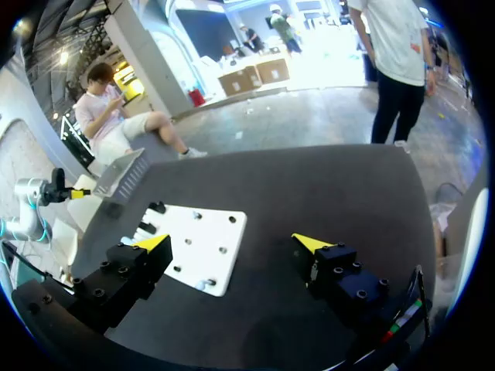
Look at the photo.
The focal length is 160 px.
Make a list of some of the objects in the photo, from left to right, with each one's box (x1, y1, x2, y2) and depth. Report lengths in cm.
1. gray metal basket: [93, 148, 150, 205]; 46.8 cm
2. white board with holes: [133, 205, 247, 297]; 28.5 cm
3. black plastic peg: [138, 222, 157, 234]; 33.4 cm
4. red fire extinguisher: [188, 88, 205, 107]; 317.1 cm
5. cardboard box: [219, 66, 262, 97]; 262.6 cm
6. cardboard box: [256, 58, 290, 83]; 245.6 cm

